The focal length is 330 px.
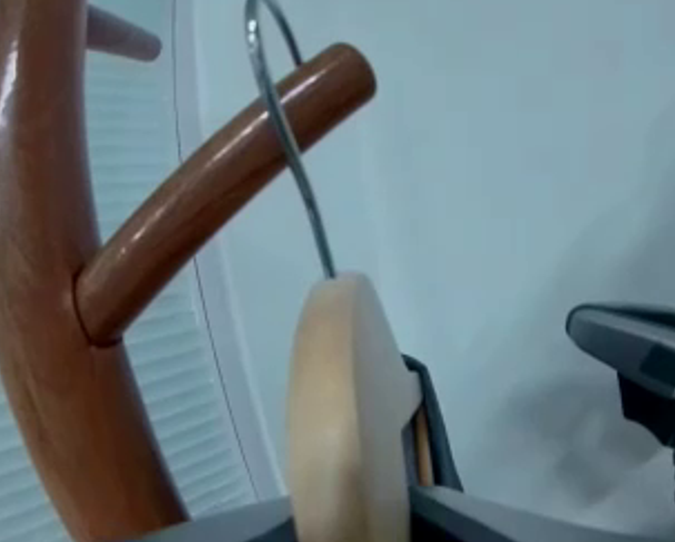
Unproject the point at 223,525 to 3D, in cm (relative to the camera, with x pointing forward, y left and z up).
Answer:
(6.6, 2.9, -6.0)

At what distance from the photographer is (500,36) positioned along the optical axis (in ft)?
1.228

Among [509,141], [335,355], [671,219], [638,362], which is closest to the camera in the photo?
[335,355]

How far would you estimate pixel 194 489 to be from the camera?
442 millimetres

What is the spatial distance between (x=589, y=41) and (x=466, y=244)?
0.303m

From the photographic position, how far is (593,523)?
0.920 feet

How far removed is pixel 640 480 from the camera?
0.836 feet

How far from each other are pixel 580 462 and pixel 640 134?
0.398m

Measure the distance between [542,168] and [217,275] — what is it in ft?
1.543

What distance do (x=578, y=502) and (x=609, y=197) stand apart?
0.381 metres

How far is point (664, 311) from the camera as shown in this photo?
16.4cm

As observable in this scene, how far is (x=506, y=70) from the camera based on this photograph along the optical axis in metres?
0.374

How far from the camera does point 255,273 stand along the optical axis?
0.510 meters

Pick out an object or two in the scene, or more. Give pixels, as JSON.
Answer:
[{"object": "hanger", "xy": [348, 471]}, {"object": "brown coat rack", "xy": [34, 224]}]

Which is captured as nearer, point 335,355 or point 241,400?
point 335,355

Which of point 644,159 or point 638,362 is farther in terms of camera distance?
point 644,159

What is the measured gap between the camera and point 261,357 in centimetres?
50.9

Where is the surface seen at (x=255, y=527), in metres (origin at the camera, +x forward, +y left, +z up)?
(0.065, 0.021, -0.060)
